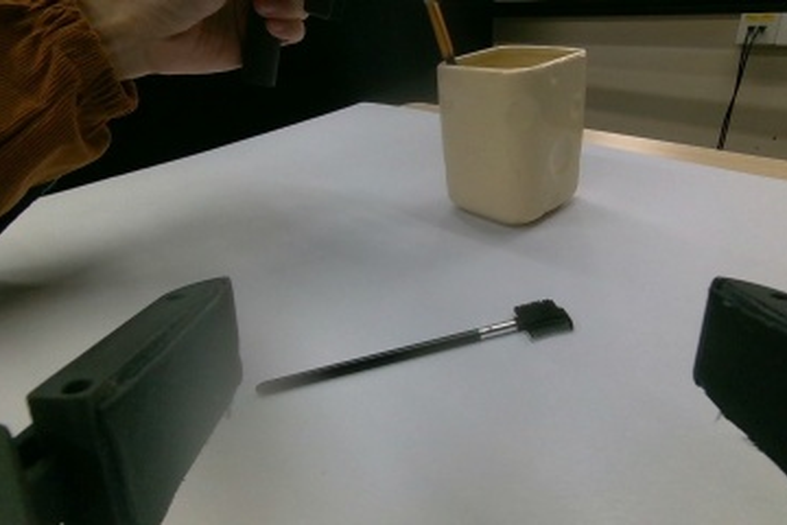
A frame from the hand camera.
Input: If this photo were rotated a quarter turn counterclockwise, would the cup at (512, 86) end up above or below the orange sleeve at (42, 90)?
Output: above
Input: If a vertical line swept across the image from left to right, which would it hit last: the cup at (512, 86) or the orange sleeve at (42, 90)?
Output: the cup
